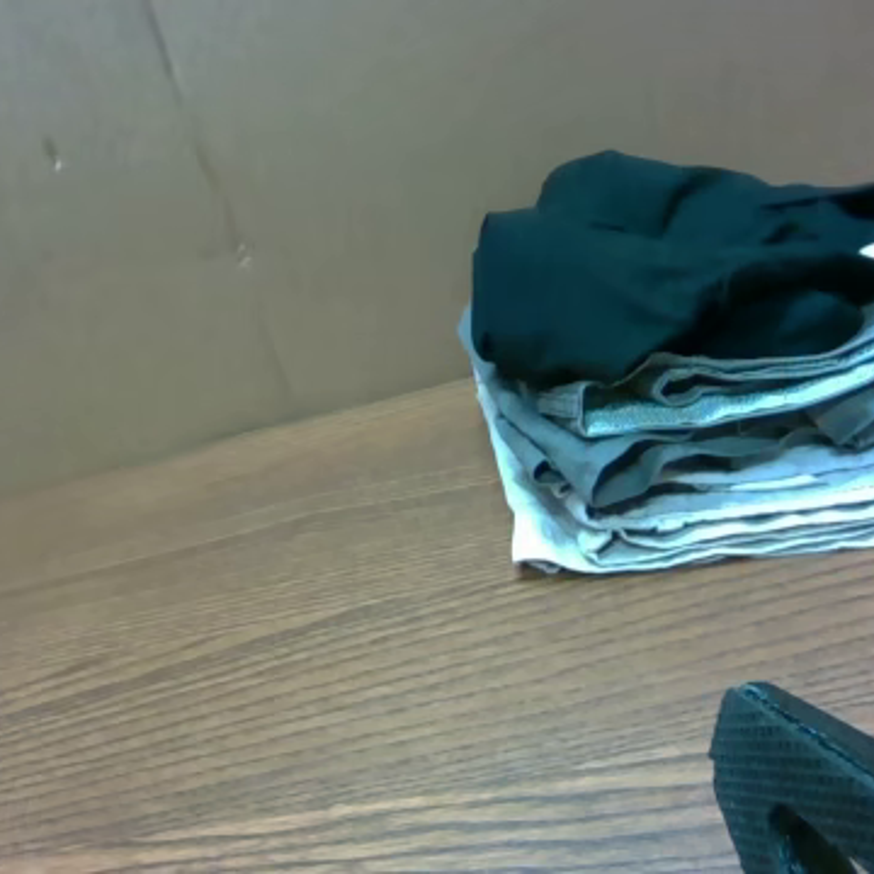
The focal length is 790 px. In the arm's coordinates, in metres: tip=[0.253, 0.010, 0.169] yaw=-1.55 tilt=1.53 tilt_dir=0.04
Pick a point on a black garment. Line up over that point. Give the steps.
Black garment: pixel (678, 258)
Where the gripper would land: below the image
Offset right in the image: about 0.138 m
Offset up in the image: about 0.284 m
Image right, in the arm's axes = (cos(yaw), sin(yaw)) = (cos(-1.55), sin(-1.55)) = (0.021, -1.000)
Image up, in the arm's axes = (-sin(yaw), cos(yaw)) = (1.000, 0.021)
Move = offset right * image right + offset up * image up = 0.138 * (0.021, -1.000) + 0.284 * (1.000, 0.021) = (0.287, -0.132) m
Target = tip + move = (0.253, 0.010) + (0.287, -0.132) = (0.540, -0.122) m
Distance to move = sqrt(0.287^2 + (-0.132)^2) = 0.316 m
Already lined up (within 0.02 m)? 0.316 >= 0.02, so no
